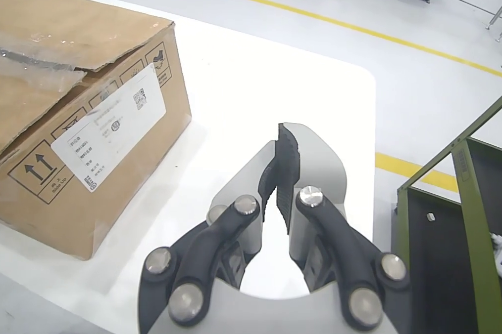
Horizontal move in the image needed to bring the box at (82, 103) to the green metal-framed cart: right.
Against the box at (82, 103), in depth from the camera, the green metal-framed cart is farther.
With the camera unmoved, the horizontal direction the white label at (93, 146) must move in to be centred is right.
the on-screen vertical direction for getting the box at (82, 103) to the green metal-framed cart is down
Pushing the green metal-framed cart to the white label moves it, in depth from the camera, closer
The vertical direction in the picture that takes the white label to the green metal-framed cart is down.
